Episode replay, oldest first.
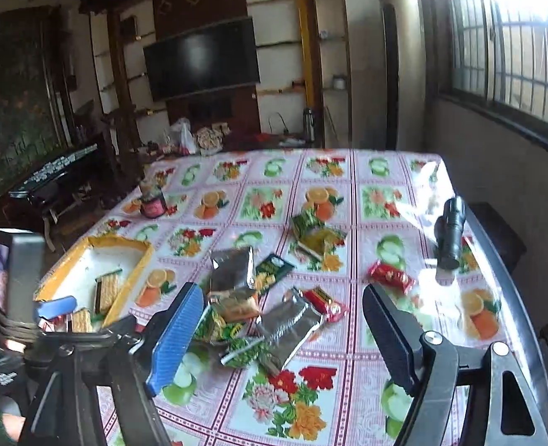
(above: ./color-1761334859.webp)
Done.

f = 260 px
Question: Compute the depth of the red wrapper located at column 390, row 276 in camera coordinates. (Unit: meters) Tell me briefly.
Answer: About 0.3 metres from the camera.

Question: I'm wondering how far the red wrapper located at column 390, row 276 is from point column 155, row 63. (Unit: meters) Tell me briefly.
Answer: About 2.8 metres apart.

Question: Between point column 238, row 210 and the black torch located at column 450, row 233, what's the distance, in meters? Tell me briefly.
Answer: Around 0.4 metres.

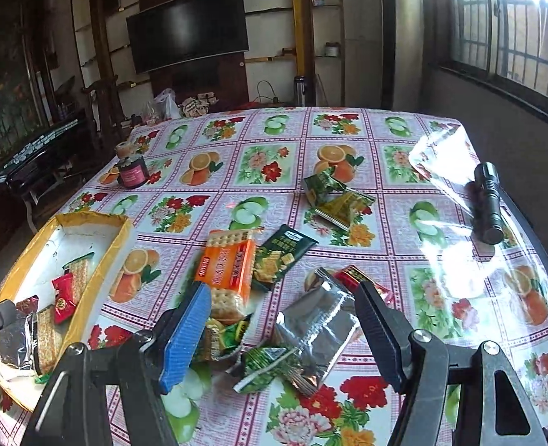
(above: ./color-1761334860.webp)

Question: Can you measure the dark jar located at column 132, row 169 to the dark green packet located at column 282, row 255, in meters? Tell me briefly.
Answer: Around 0.3 metres.

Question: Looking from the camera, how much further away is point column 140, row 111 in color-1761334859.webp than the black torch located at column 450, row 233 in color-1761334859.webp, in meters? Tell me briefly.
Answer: By about 2.2 metres.

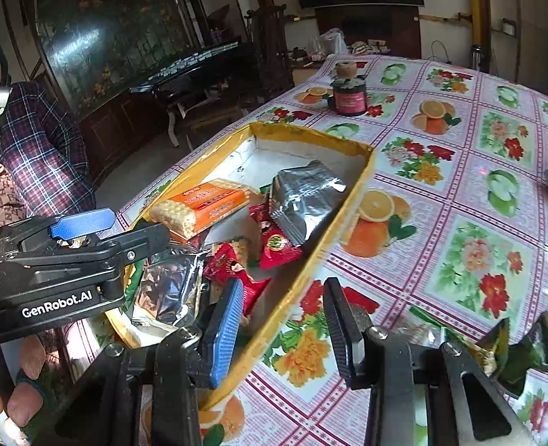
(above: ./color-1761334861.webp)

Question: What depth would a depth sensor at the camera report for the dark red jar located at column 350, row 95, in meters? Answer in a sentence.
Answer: It's about 0.4 metres away.

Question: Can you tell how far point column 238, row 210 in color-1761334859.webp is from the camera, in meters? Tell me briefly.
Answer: 0.5 metres.

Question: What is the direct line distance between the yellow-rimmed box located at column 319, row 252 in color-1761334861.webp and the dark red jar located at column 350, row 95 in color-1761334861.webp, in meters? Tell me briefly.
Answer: Around 0.3 metres, point to point.

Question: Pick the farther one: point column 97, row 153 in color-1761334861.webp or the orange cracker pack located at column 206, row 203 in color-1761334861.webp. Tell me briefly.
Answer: Farther: point column 97, row 153 in color-1761334861.webp

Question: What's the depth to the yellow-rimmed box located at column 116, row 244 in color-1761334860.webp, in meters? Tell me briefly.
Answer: Somewhere near 0.3 metres.

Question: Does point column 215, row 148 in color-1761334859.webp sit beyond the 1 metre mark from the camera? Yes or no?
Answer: Yes.

